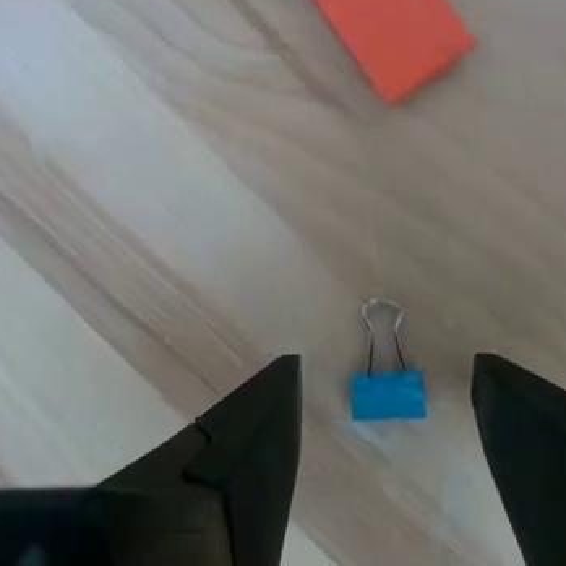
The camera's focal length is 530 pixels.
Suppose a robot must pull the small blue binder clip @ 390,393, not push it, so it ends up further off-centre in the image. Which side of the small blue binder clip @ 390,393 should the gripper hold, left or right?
right
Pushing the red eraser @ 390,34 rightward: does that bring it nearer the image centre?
no
